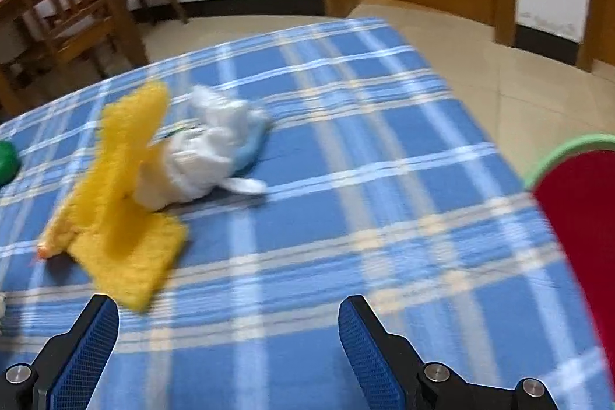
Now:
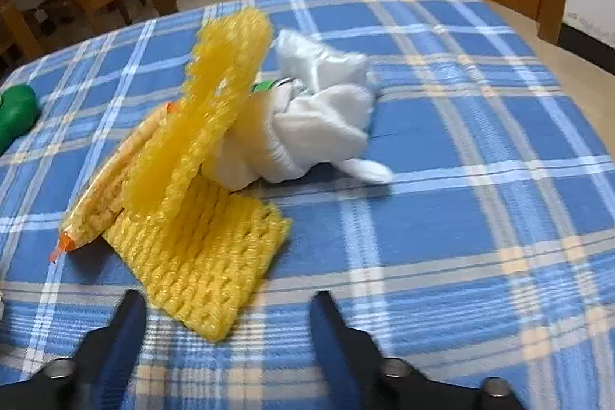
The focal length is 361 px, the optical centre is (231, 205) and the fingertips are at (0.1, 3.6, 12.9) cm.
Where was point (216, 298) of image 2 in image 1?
[136, 283]
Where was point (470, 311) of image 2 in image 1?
[324, 279]
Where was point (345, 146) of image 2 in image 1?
[218, 171]
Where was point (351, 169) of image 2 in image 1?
[230, 186]
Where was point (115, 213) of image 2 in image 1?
[76, 233]
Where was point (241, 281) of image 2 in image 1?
[152, 271]
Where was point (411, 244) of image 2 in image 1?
[280, 235]
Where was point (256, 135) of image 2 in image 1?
[161, 170]
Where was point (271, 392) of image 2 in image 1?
[176, 344]
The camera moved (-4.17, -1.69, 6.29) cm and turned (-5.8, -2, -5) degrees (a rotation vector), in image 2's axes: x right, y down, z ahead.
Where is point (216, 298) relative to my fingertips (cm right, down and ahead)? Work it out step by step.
Match in image 1: (136, 283)
Lens distortion: too large to triangulate
Depth ≈ 13.0 cm
Right of the camera = (x − centre x) × depth ÷ focal length = (216 − 231) × 13.0 ÷ 361 = -0.5 cm
Down from the camera = (y − centre y) × depth ÷ focal length = (298 − 205) × 13.0 ÷ 361 = 3.3 cm
From the fingertips = (right, down, depth) − fingertips = (-0.5, 3.3, 13.0) − (0.1, 3.6, 12.9) = (-0.6, -0.3, 0.1) cm
Between the fingers? yes
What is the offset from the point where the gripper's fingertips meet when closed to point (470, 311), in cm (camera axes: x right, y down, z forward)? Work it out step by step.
Match in image 1: (324, 279)
Lens distortion: too large to triangulate
Depth ≈ 11.1 cm
Right of the camera ≈ 9.1 cm
Down from the camera ≈ 4.0 cm
From the fingertips = (right, down, depth) − fingertips = (9.1, 4.0, 11.1) − (0.1, 3.6, 12.9) = (9.0, 0.4, -1.8) cm
Between the fingers? no
